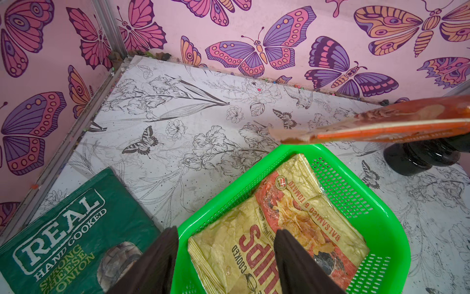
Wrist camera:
Q1. How big is the gap between the gripper tips and the basket seen at x=376, y=203?
A1. 0.350 m

